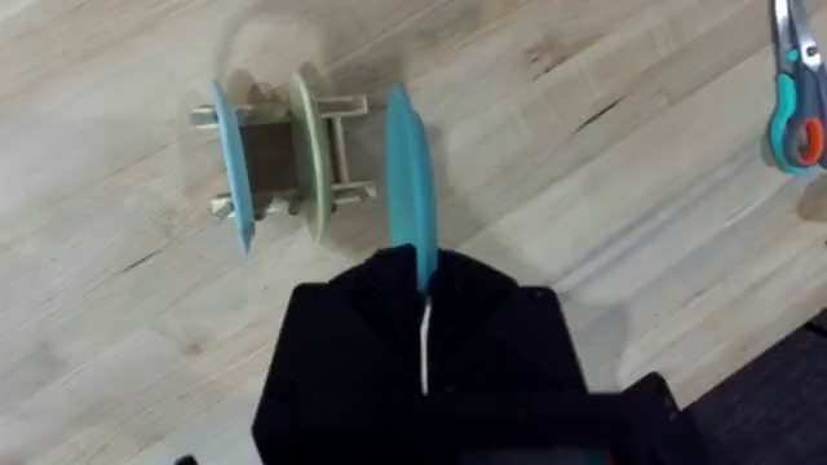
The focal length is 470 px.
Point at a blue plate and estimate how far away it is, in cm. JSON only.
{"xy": [233, 163], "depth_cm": 26.2}
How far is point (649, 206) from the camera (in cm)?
46.3
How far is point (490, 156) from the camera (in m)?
0.42
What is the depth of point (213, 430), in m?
0.41
